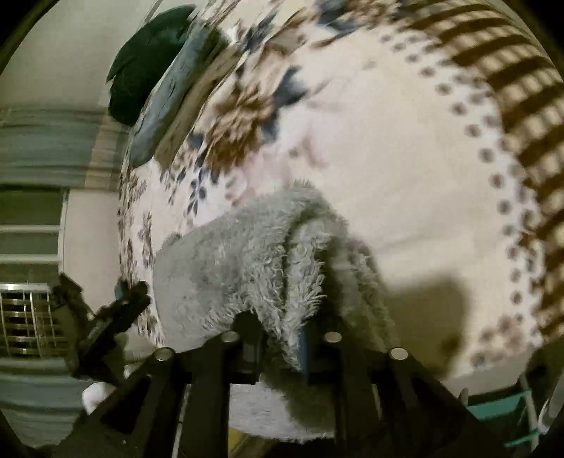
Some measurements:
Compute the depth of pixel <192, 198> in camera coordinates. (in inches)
14.5in
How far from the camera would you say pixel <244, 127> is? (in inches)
10.4in
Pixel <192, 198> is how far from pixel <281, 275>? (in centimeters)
32.2cm
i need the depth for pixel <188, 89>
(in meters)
0.335m
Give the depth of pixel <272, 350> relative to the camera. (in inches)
3.9in
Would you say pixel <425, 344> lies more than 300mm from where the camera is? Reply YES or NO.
NO
